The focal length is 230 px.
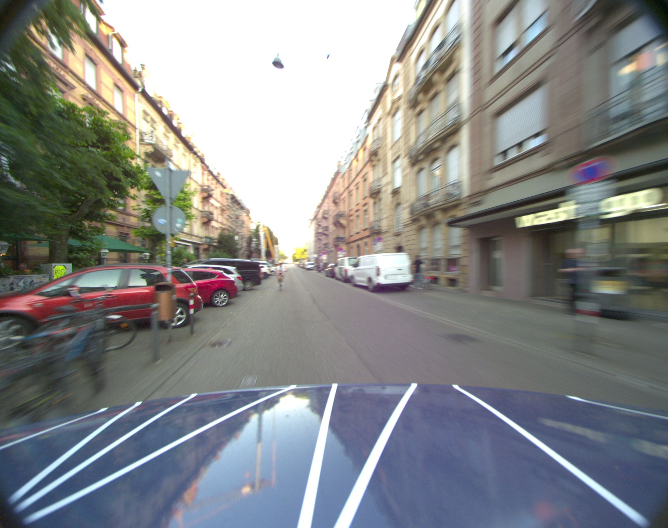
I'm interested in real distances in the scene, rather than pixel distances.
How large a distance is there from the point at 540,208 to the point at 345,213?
27.9 meters

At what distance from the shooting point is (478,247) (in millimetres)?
9878

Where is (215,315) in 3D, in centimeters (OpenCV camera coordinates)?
(-412, 167, 808)

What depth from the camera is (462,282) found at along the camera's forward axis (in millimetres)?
10787

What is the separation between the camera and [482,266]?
9883 millimetres

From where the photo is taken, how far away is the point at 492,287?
9.89 metres

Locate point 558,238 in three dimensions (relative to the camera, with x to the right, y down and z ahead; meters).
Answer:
(8.00, -0.99, 8.41)

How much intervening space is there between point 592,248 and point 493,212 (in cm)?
265

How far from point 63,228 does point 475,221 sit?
12.4 m

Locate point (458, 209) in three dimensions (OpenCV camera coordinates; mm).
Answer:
(5801, -2675, 11049)

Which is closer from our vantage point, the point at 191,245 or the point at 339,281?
the point at 339,281

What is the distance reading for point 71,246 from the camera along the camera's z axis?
37.1 feet

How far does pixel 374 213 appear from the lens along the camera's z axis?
885 inches

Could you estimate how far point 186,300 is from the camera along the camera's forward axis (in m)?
5.96

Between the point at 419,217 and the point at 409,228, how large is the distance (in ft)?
6.66

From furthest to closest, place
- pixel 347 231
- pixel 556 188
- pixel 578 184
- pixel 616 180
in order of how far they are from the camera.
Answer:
1. pixel 347 231
2. pixel 556 188
3. pixel 616 180
4. pixel 578 184

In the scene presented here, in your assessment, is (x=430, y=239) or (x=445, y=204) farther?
(x=430, y=239)

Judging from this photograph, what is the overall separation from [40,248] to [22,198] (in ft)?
26.6

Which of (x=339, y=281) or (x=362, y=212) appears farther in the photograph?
(x=362, y=212)

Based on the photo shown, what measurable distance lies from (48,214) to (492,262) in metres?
14.4

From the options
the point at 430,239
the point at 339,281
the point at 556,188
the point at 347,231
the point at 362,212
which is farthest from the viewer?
the point at 347,231

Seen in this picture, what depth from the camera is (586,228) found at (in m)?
6.18

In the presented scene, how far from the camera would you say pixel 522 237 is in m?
7.92
